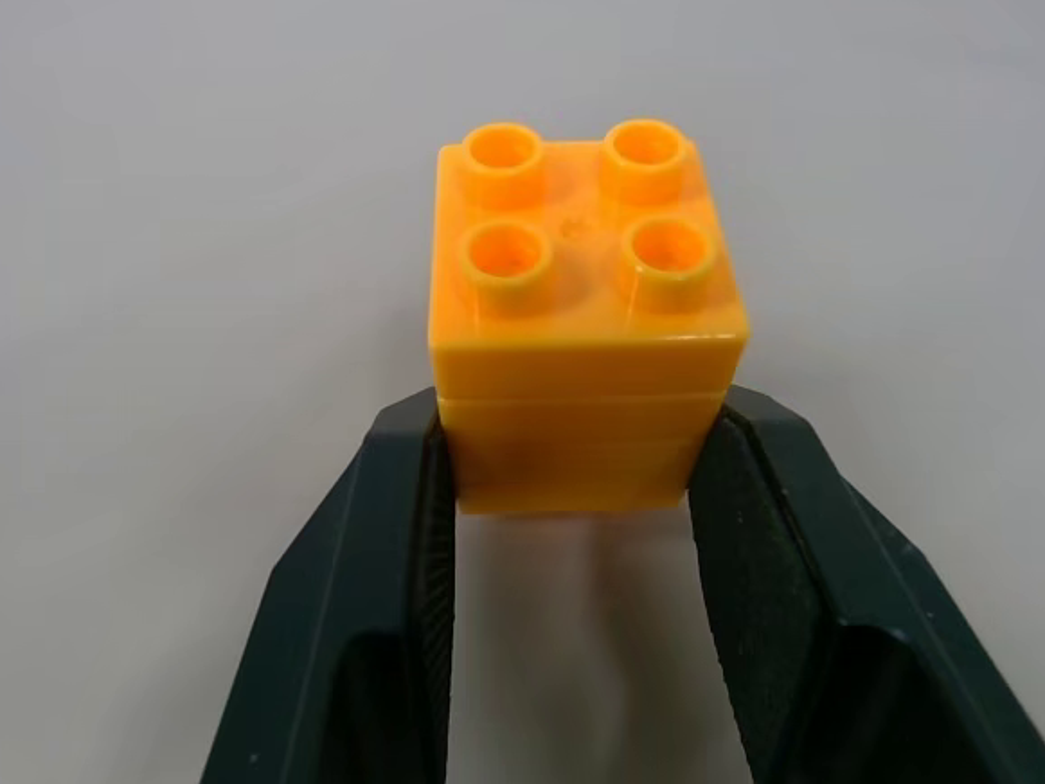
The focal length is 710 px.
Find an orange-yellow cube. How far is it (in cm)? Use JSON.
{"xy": [585, 322], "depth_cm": 7.2}
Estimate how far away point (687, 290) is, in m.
0.070
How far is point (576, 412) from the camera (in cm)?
7.8
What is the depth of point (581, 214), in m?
0.081
